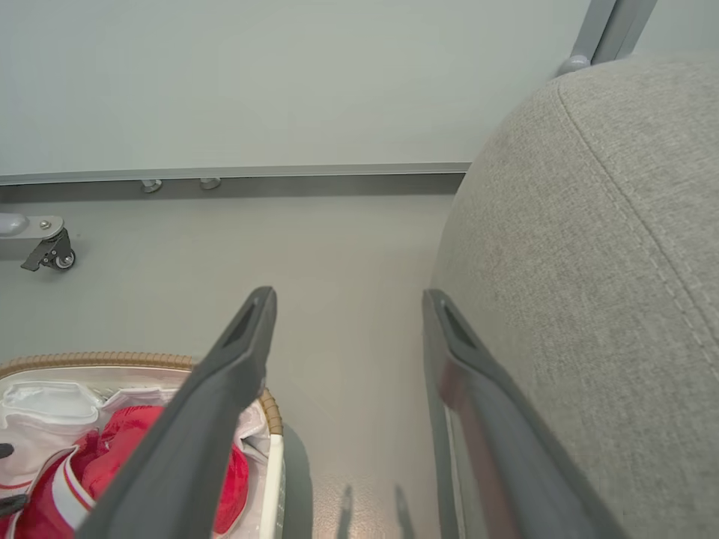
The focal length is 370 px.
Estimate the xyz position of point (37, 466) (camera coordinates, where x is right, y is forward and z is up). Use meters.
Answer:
(-0.303, 0.315, -0.186)

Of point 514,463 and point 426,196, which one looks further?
point 426,196

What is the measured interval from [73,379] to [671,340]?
0.42 meters

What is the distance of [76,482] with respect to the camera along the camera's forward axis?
0.841 ft

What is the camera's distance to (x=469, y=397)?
77 mm

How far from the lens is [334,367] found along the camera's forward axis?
462mm

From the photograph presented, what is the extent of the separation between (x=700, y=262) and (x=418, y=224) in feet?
1.60

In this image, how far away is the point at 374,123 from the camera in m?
0.55

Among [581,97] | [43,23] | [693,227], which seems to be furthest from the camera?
[43,23]

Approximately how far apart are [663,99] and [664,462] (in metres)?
0.18

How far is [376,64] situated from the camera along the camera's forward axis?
1.570ft

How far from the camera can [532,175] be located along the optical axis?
0.22 metres

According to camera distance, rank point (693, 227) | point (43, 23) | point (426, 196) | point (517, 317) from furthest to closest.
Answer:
1. point (426, 196)
2. point (43, 23)
3. point (517, 317)
4. point (693, 227)

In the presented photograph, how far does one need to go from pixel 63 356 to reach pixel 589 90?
0.45 m

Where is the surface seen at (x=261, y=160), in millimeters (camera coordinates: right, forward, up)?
(-159, 588, 177)

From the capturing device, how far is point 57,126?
0.52 meters

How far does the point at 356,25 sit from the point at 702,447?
49.3cm

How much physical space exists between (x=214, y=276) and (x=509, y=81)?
0.50 meters

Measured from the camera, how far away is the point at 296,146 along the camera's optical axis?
0.57 meters

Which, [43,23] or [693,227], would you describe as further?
[43,23]

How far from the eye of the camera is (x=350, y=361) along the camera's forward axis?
466 mm

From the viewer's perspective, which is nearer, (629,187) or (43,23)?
(629,187)

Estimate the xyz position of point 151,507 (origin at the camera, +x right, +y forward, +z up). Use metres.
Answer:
(-0.031, 0.052, -0.036)
